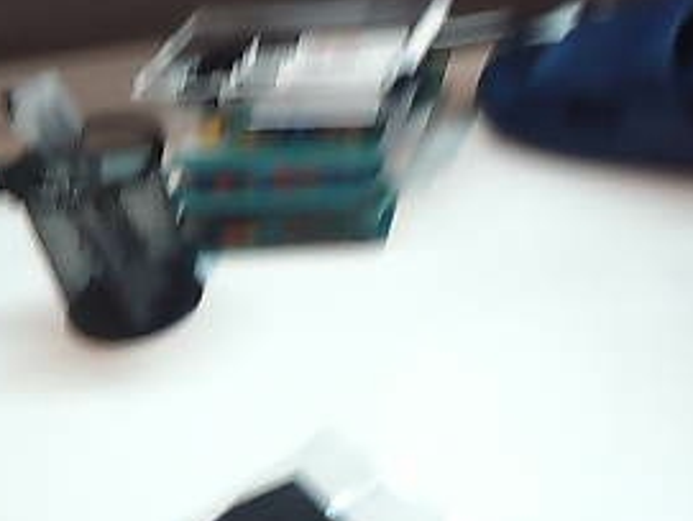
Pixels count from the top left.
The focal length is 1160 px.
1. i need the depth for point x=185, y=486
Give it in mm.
532 mm
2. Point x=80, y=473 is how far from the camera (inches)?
21.7 in
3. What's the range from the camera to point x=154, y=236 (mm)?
620 mm
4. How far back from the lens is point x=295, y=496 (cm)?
51.0 cm
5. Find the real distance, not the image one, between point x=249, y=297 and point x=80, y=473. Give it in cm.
14.9 cm
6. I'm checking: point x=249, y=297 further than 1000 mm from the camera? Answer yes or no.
no
